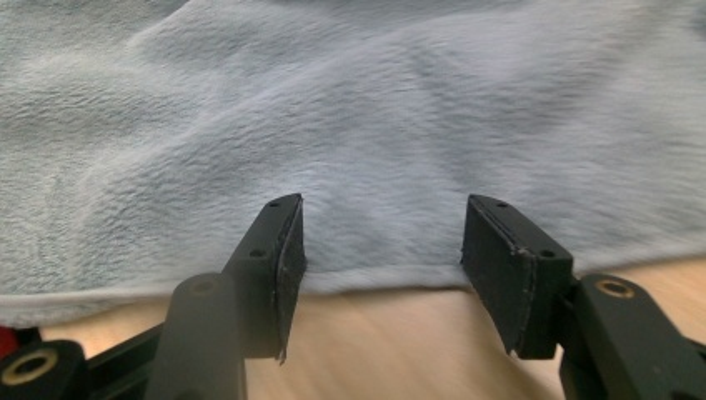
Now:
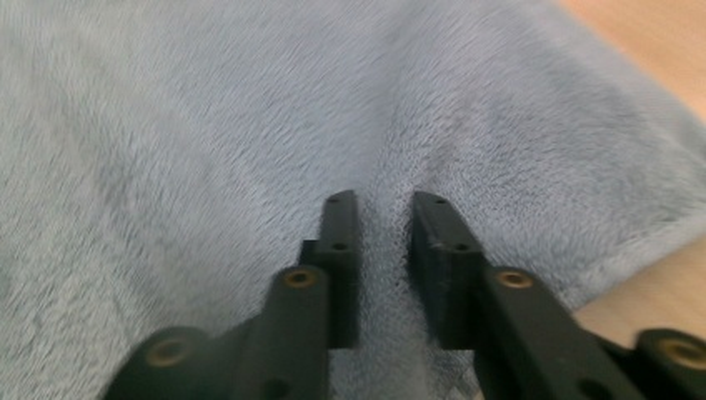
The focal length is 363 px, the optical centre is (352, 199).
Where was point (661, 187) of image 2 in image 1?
out of view
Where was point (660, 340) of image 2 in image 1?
on the gripper
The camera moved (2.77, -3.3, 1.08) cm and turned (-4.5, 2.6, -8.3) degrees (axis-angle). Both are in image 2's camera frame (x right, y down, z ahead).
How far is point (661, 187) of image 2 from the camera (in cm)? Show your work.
Match in image 1: out of view, so can't triangulate
Depth by eye ≈ 10.5 cm
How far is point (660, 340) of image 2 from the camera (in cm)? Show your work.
Match in image 1: it moves with the camera, so can't triangulate
Depth by eye ≈ 5.8 cm
